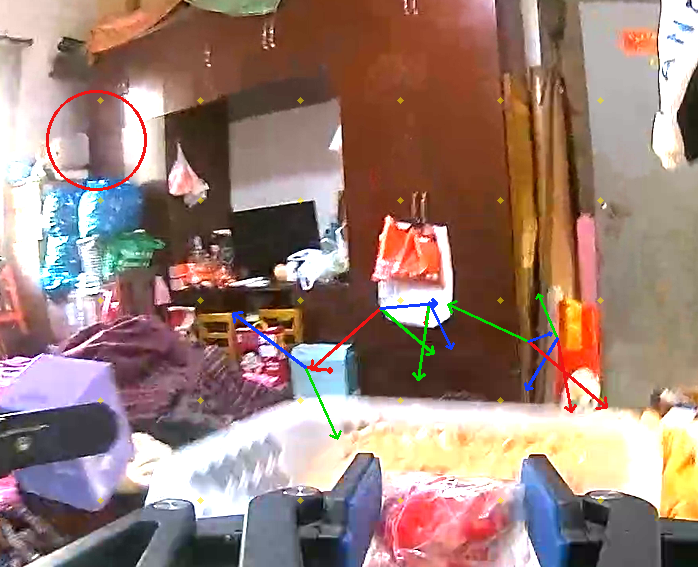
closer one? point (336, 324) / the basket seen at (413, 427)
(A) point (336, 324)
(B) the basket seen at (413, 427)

(B) the basket seen at (413, 427)

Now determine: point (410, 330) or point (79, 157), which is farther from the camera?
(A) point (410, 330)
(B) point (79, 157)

(B) point (79, 157)

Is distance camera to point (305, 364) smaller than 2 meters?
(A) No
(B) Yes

(A) No

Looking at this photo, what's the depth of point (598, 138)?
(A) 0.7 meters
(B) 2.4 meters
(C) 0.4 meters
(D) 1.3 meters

(B) 2.4 meters

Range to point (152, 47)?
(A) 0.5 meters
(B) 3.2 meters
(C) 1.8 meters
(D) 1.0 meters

(B) 3.2 meters

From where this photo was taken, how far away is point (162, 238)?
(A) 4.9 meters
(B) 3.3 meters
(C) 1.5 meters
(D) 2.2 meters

(B) 3.3 meters

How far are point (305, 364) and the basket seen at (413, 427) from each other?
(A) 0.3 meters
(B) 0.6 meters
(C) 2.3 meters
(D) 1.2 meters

(C) 2.3 meters

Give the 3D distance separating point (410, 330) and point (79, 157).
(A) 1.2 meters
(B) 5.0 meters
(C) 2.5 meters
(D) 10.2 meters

(C) 2.5 meters

